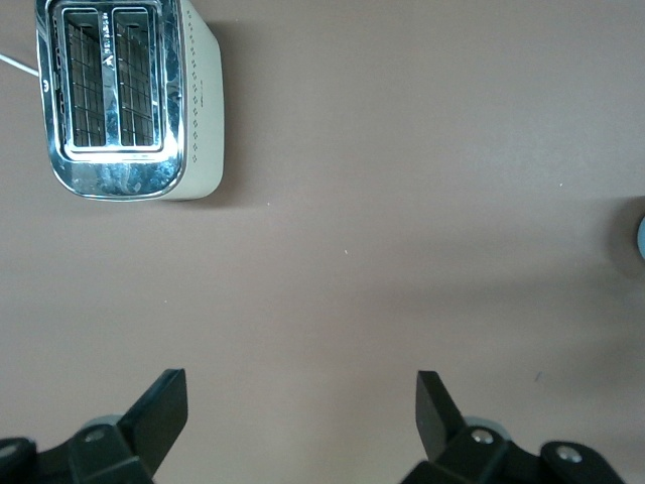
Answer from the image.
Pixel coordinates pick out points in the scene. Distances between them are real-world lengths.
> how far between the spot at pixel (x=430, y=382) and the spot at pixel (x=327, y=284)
47.6 centimetres
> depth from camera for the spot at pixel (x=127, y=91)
43.0 centimetres
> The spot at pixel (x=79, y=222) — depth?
60.7 centimetres
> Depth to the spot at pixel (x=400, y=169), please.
59.1 centimetres
